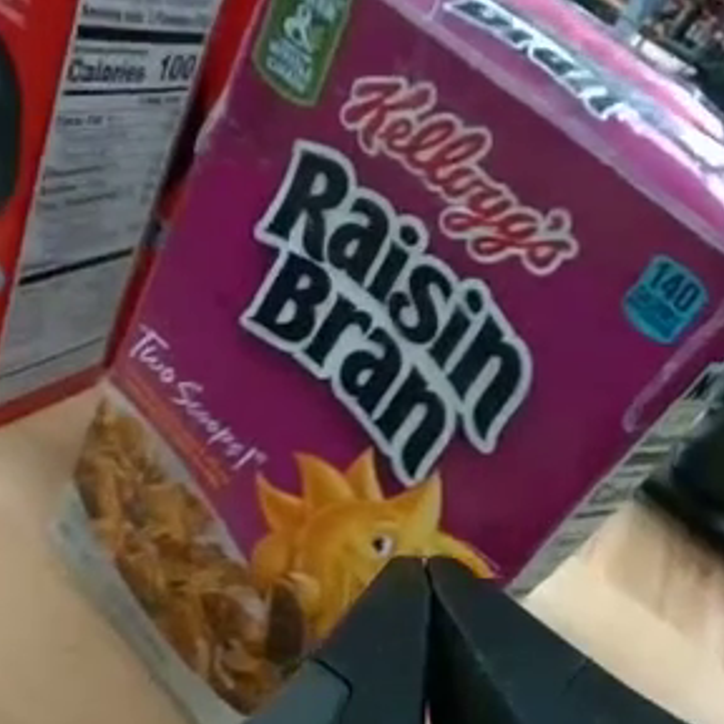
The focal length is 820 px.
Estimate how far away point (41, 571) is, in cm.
16.5
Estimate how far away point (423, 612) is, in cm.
8.7
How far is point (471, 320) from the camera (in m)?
0.101
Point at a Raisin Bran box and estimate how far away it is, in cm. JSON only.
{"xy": [478, 257], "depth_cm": 9.8}
